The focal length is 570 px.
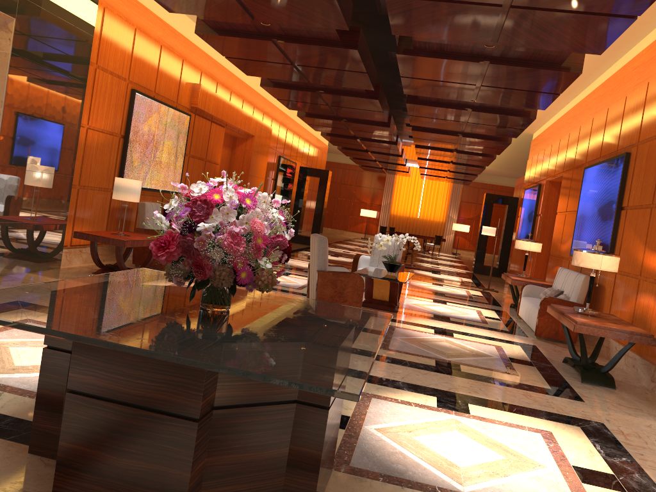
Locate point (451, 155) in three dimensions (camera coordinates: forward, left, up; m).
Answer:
(15.86, -3.46, 1.90)

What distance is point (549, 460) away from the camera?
3414 mm

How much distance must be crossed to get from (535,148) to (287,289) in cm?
923

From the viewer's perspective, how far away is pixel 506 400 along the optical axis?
4.54 m

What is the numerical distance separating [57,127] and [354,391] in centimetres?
625

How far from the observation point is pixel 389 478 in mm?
2852

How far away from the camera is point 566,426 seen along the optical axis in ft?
13.4

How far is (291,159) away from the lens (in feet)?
58.9

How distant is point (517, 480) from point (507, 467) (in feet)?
0.46

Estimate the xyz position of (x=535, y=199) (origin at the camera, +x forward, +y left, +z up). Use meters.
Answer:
(13.11, -4.80, 0.55)

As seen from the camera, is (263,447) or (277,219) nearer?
(263,447)

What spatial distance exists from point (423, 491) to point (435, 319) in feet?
17.1

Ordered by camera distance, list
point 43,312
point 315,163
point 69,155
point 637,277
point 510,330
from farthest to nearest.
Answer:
point 315,163 → point 510,330 → point 69,155 → point 637,277 → point 43,312

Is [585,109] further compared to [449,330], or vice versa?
[585,109]

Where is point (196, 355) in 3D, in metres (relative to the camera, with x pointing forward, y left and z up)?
(1.89, 0.44, -0.44)

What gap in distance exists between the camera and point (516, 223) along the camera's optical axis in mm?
20380

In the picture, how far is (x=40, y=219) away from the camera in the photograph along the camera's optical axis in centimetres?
674

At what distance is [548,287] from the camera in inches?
346

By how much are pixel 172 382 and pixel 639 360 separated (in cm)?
565

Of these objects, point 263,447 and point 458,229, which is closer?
point 263,447

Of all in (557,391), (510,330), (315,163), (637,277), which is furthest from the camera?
(315,163)

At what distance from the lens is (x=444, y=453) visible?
329 centimetres

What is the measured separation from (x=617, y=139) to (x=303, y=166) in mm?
11588
